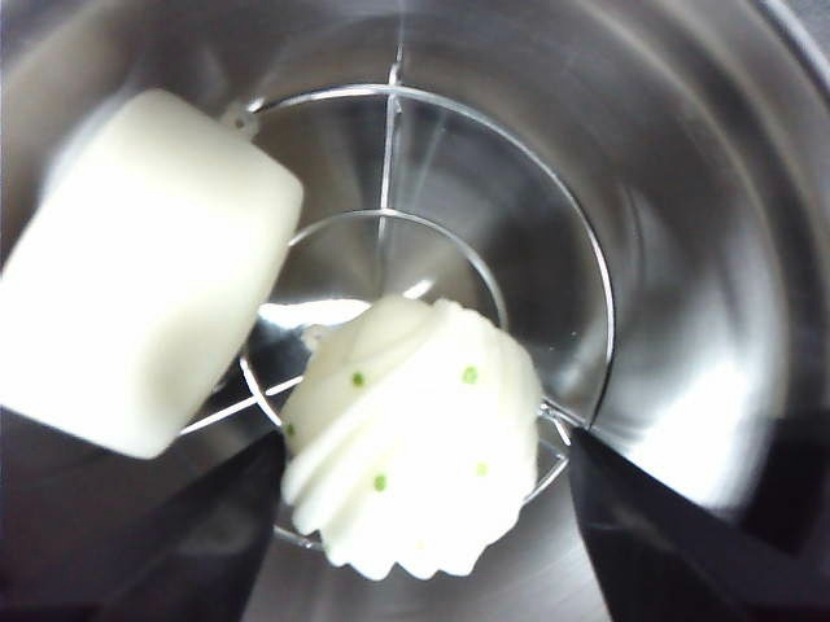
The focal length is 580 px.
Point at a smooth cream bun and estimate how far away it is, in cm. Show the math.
Pixel: (144, 272)
Edge pixels: (62, 429), (216, 120)
Span in the image = √((216 - 62)² + (429 - 120)²) = 345 px
Real span ≈ 5.6 cm
Distance from the camera = focal length × real span / span in the image = 580 × 5.6 / 345 = 9.4 cm
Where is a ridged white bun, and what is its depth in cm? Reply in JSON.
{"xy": [402, 389], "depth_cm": 10.0}
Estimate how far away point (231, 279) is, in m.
0.10
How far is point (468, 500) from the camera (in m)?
0.10
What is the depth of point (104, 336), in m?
0.09
